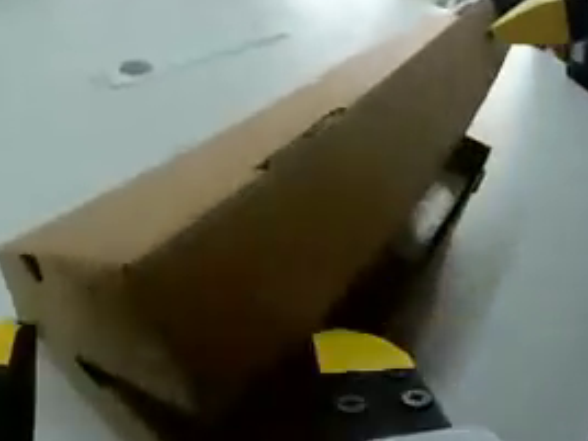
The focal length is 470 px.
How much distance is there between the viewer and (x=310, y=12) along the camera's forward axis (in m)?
0.75

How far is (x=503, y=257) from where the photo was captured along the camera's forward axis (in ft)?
1.24

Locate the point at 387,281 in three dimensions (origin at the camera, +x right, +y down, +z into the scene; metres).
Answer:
(0.071, 0.046, 0.342)

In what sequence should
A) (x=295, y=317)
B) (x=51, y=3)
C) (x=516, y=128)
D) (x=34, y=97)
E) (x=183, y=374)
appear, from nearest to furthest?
(x=183, y=374) < (x=295, y=317) < (x=34, y=97) < (x=516, y=128) < (x=51, y=3)

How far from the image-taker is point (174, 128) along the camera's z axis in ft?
1.45

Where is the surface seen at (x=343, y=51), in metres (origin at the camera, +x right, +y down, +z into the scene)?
(0.079, -0.235, 0.638)

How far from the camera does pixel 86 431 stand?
0.725ft

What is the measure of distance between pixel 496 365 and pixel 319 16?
635mm

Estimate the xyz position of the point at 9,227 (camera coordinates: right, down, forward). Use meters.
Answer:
(-0.213, 0.012, 0.309)

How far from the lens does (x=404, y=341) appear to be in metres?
0.31

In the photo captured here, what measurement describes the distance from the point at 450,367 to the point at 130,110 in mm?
384

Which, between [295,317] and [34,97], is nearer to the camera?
[295,317]

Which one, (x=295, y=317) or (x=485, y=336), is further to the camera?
(x=485, y=336)

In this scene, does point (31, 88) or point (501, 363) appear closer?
point (501, 363)

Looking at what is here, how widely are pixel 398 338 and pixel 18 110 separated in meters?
0.43

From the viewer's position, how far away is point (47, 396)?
22.8 centimetres

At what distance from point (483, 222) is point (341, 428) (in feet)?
1.21

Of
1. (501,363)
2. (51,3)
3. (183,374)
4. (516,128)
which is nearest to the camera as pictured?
(183,374)

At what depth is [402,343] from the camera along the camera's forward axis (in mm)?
305

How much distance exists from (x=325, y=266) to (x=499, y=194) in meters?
0.38

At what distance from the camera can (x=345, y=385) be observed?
0.09m

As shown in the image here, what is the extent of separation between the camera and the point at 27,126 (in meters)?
0.40
